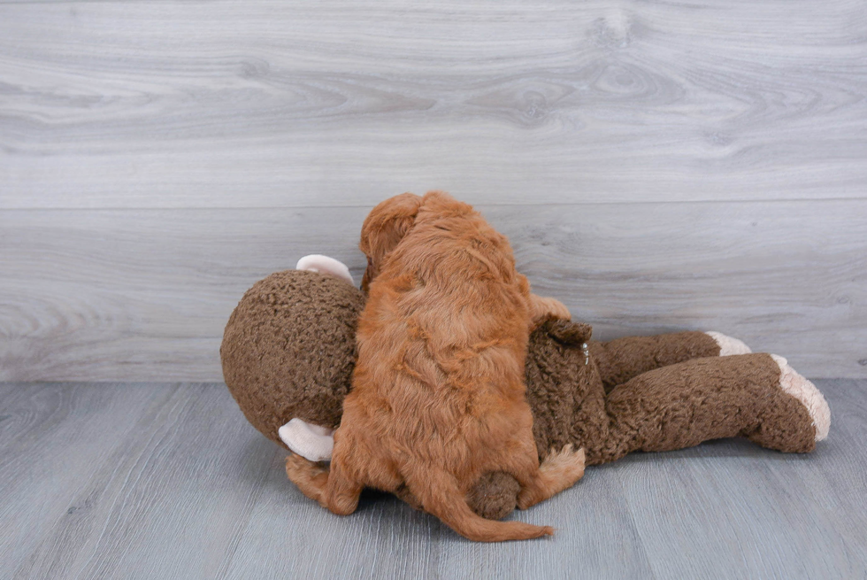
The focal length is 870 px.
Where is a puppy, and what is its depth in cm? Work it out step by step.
Position in the image: (441, 372)
Edge pixels: (435, 191), (446, 523)
Span in pixels = sqrt((446 - 435)**2 + (523 - 191)**2) = 332 px
Physical span ~ 26.3 cm
Depth = focal length * physical span / span in pixels = 870 * 26.3 / 332 = 68.9 cm
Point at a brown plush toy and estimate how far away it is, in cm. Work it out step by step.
Position in the image: (561, 383)
Edge pixels: (220, 352), (826, 414)
Span in pixels = sqrt((826 - 220)**2 + (414 - 352)**2) = 609 px
Physical span ~ 53.7 cm
Depth = focal length * physical span / span in pixels = 870 * 53.7 / 609 = 76.7 cm
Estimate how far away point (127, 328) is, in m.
0.940
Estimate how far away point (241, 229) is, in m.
0.885
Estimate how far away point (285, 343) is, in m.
0.724
